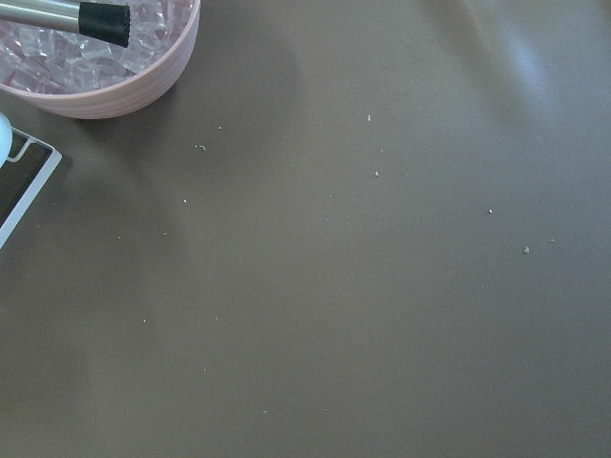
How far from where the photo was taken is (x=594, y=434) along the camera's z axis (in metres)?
0.378

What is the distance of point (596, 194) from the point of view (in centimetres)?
43.7

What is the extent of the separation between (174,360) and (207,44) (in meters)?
0.308

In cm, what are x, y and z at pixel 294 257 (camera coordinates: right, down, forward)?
(-1.0, 2.3, 40.0)

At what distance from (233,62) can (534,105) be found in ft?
1.022

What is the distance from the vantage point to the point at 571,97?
464 mm

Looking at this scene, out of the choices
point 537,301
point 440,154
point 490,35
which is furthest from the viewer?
point 490,35

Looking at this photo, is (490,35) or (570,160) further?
(490,35)

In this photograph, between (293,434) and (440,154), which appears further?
(440,154)

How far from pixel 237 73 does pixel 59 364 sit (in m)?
0.309

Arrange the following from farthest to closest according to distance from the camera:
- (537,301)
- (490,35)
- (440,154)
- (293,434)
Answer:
(490,35) → (440,154) → (537,301) → (293,434)

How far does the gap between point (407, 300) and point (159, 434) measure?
0.235 m

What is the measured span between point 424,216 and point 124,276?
0.276 metres

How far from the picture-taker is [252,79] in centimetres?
44.3

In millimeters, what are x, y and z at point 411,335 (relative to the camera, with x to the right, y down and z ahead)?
(93, 91, 389)

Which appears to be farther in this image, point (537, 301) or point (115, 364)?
point (537, 301)

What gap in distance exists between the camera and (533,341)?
395mm

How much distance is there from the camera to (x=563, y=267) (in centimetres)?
41.5

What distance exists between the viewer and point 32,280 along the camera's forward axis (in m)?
0.379

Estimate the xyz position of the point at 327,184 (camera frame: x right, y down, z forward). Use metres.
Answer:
(0.021, -0.044, 0.420)

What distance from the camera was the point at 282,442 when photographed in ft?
1.181

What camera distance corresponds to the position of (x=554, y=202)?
43.2 cm

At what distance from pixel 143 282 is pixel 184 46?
0.201 m
